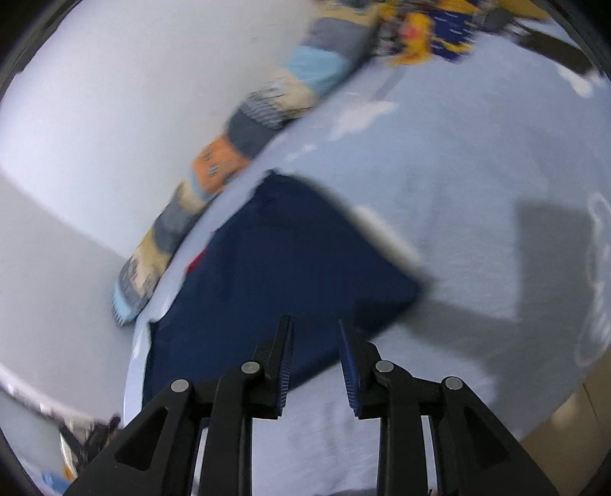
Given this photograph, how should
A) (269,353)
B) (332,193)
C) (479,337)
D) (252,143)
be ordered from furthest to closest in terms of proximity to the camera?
1. (252,143)
2. (332,193)
3. (479,337)
4. (269,353)

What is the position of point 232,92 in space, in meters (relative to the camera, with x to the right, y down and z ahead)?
(-0.366, -0.781, 0.829)

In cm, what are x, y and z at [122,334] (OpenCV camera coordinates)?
(-96.1, 36.7, 85.9)

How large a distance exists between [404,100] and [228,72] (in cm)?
90.5

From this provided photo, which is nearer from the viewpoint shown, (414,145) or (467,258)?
(467,258)

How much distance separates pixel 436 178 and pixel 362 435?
0.264m

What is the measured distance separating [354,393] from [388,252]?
0.571 feet

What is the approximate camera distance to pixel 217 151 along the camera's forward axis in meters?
0.618

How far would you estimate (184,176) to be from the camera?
1.006 metres

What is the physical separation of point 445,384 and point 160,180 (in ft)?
4.283

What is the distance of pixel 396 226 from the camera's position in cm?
23.2

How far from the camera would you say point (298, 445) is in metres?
0.171

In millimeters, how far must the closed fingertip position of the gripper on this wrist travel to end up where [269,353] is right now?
41

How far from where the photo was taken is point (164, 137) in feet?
2.770

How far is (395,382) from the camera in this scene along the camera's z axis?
6.9 centimetres

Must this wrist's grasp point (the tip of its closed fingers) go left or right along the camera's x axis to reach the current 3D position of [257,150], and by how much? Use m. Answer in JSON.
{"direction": "left", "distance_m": 0.146}

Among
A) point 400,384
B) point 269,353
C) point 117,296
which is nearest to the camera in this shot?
point 400,384

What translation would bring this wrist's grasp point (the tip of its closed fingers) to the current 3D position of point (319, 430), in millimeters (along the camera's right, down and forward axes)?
(6, 118, 44)

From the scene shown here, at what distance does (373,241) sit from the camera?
0.793ft

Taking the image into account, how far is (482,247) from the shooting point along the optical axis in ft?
0.549

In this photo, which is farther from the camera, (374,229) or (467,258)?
(374,229)

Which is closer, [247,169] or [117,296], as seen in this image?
[247,169]

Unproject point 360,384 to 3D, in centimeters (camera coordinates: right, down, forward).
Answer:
(1.7, 4.3, 7.4)

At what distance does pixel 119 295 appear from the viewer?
33.23 inches

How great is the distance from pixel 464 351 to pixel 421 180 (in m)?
0.186

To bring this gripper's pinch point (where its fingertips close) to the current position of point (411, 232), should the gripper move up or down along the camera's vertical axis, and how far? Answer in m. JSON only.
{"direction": "up", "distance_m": 0.066}

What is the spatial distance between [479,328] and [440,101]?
33.9cm
